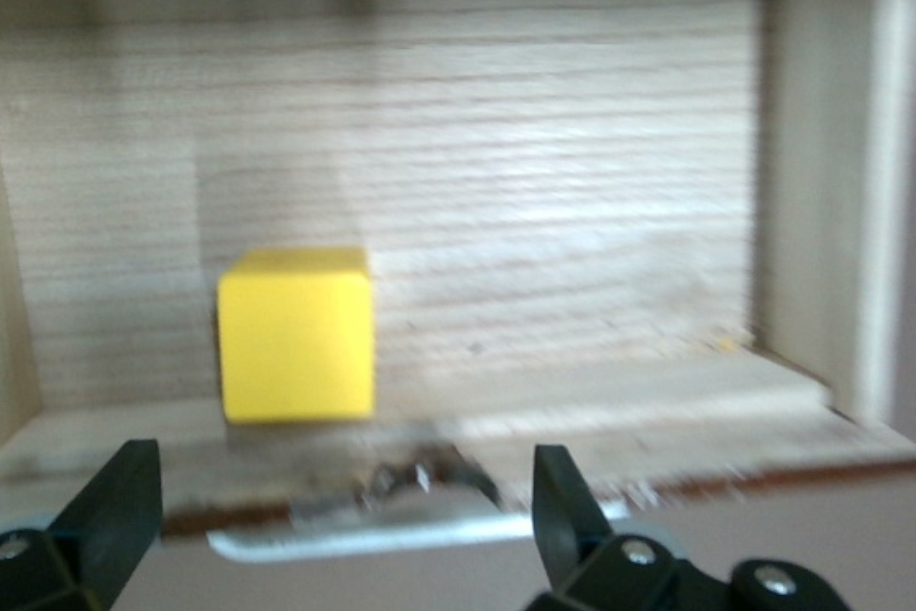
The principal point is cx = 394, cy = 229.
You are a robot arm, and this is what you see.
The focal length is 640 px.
Operator: x, y, z in centimeters of the handle relative to the camera (x right, y down, z forward)?
Robot: (0.5, 10.5, 22.2)
